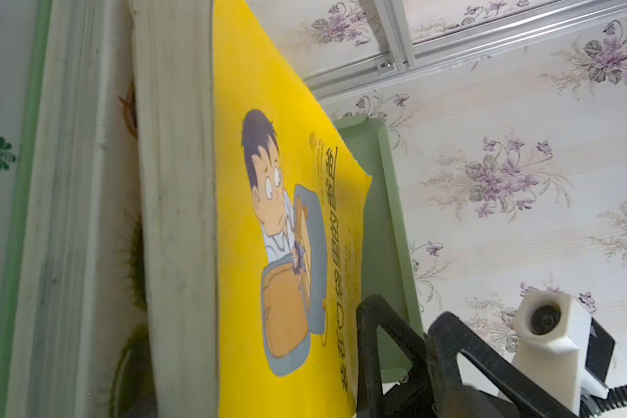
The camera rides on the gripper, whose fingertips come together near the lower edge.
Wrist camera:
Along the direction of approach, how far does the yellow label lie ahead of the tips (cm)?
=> 8.9 centimetres
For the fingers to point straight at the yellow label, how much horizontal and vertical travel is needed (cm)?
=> left: 0.8 centimetres, up: 0.5 centimetres
